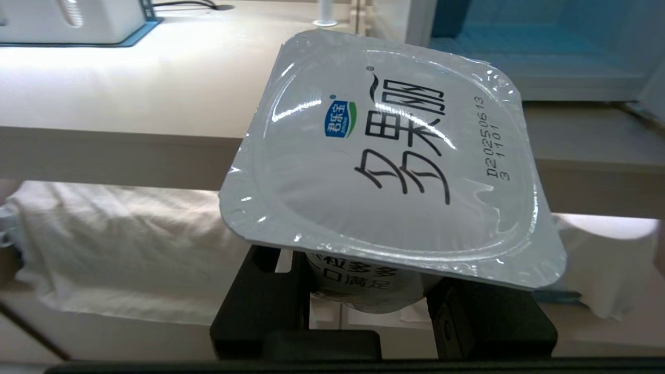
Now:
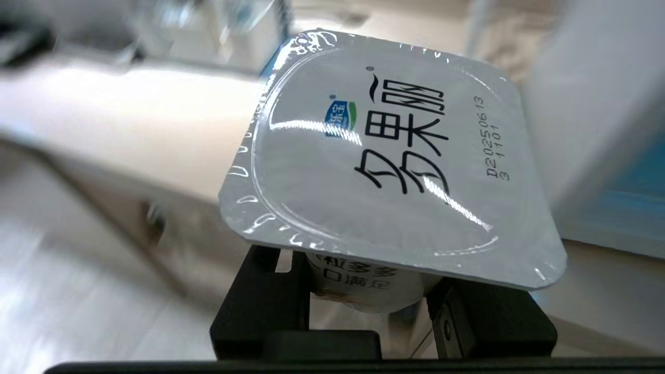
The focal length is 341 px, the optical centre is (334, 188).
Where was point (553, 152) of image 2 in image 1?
[392, 34]
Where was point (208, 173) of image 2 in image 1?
[51, 113]
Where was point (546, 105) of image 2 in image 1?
[382, 16]
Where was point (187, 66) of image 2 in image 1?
[27, 46]
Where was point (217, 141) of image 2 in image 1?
[64, 90]
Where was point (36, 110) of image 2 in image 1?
out of view
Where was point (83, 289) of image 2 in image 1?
out of view
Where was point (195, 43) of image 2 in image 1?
[33, 17]
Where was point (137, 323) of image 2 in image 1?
out of view
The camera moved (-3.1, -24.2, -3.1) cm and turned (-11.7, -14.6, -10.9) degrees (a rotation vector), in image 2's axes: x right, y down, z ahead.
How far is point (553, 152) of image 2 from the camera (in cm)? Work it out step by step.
Same point in image 1: (392, 34)
Lens distortion: small
With the camera's turn undone = (392, 34) rotated by (11.7, 14.6, 10.9) degrees = (546, -54)
Parallax in y = -54 − 152 = -206 px
Pixels from centre = -54 − 188 = -242 px
Depth = (focal length × move down − pixels from centre × move ahead) ÷ parallax = (341 × (-24.2) − (-242) × (-3.1)) ÷ (-206) = (-8252.2 − 750.2) ÷ (-206) = -9002.4 ÷ (-206) = 43.7 cm
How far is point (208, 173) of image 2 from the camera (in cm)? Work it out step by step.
Same point in image 1: (51, 113)
Lens distortion: small
With the camera's turn undone = (51, 113) rotated by (11.7, 14.6, 10.9) degrees = (182, 12)
Parallax in y = 12 − 173 = -161 px
Pixels from centre = 12 − 188 = -176 px
Depth = (focal length × move down − pixels from centre × move ahead) ÷ parallax = (341 × (-24.2) − (-176) × (-3.1)) ÷ (-161) = (-8252.2 − 545.6) ÷ (-161) = -8797.8 ÷ (-161) = 54.6 cm
